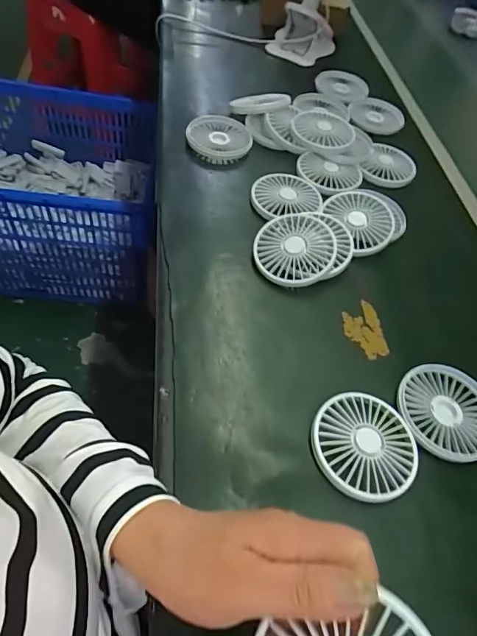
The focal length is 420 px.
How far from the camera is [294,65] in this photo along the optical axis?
767 mm

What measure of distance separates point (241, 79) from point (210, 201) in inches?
14.18

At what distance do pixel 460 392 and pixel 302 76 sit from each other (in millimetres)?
650

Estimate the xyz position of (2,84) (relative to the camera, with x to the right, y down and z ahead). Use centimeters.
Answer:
(-62.9, -62.3, 113.2)

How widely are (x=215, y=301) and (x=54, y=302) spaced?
3.154 ft

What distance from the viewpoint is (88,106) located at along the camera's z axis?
3.965 feet

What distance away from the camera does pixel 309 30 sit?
810 mm

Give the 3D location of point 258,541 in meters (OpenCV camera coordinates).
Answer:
(0.010, 0.106, 0.201)

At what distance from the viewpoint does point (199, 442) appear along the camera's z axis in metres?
0.346

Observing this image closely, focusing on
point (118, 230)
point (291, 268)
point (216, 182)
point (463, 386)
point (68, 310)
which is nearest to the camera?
point (463, 386)

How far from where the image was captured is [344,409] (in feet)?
1.196

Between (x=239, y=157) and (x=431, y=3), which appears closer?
(x=239, y=157)

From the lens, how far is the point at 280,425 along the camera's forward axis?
1.188 feet

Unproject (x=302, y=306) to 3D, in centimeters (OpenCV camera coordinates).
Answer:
(6.8, -1.2, 44.6)

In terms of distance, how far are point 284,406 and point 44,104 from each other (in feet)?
3.978

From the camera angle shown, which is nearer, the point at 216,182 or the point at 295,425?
the point at 295,425

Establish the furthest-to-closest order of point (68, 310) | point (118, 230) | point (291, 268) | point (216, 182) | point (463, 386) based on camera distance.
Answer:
point (68, 310) > point (118, 230) > point (216, 182) > point (291, 268) > point (463, 386)

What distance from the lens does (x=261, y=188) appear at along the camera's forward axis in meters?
0.532

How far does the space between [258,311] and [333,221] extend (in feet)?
0.471

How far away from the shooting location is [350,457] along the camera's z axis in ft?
1.108

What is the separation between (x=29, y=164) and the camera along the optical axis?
125.9 cm

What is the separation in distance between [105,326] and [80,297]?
0.374ft

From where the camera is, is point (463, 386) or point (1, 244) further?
point (1, 244)
